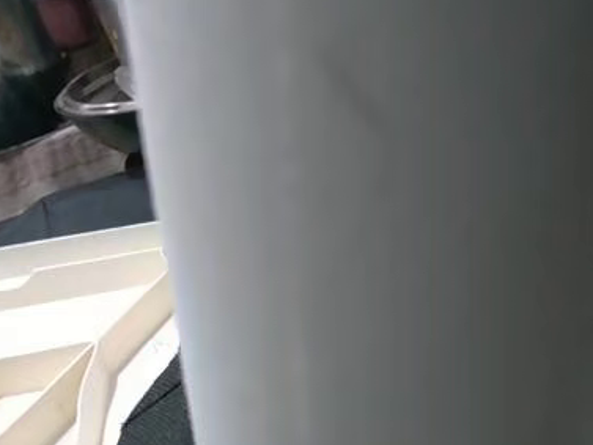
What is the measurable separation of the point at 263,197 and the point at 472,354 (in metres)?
0.02

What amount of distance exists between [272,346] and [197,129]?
0.72 inches

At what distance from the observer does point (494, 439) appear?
5.0 cm

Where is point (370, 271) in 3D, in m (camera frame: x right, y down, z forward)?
(0.005, 0.004, 0.047)

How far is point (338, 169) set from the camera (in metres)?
0.04

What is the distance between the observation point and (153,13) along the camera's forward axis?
44 millimetres

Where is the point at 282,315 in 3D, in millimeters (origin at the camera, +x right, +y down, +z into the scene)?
(-1, 7, 50)

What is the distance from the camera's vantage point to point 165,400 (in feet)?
0.25

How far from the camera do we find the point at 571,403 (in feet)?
0.16

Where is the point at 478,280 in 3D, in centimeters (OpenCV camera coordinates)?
(1.3, 0.4, 4.6)

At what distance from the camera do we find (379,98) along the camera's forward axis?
42 mm

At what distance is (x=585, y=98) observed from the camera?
0.131 ft

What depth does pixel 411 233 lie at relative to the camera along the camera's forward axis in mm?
45

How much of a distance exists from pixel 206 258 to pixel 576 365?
3.0 centimetres

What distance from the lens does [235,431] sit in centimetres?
5.7

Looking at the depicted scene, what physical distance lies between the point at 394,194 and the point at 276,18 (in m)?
0.01
